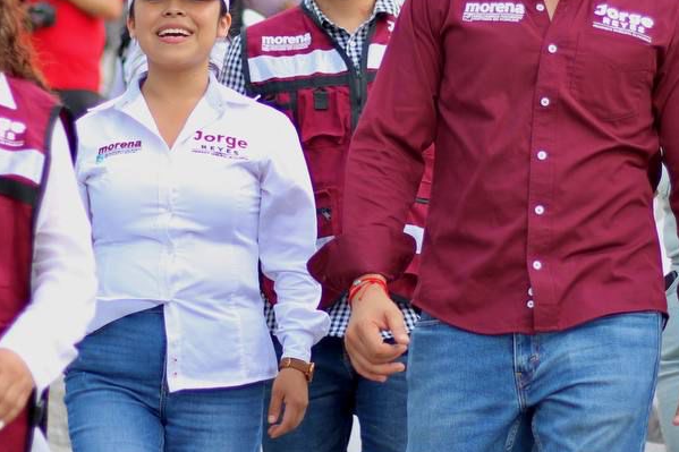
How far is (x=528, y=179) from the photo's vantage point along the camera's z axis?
3.78 m

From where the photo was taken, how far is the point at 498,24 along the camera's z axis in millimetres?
3876

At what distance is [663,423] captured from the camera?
17.1ft

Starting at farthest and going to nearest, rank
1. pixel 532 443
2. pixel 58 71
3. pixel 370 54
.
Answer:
pixel 58 71 > pixel 370 54 > pixel 532 443

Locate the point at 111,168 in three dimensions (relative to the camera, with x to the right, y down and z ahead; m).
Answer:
(-0.62, -0.16, 4.43)

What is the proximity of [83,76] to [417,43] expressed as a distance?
5545 mm

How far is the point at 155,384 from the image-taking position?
435 centimetres

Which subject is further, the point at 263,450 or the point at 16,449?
the point at 263,450

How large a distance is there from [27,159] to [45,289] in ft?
0.91

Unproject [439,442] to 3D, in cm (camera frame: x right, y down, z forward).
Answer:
(23, 51, 384)

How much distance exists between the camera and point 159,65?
4.60m

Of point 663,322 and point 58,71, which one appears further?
point 58,71

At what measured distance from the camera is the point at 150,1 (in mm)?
4608

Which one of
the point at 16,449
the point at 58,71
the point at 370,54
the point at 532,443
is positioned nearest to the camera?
the point at 16,449

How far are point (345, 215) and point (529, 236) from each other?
47 cm

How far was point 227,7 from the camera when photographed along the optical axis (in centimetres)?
477

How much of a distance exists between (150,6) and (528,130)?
133 cm

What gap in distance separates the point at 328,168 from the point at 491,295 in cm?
136

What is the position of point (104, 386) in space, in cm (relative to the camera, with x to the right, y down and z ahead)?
(-62, 42, 434)

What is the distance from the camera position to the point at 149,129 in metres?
4.49

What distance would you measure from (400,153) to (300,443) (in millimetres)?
1311

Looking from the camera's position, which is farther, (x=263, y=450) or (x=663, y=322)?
(x=263, y=450)

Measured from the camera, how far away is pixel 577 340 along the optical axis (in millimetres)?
3732
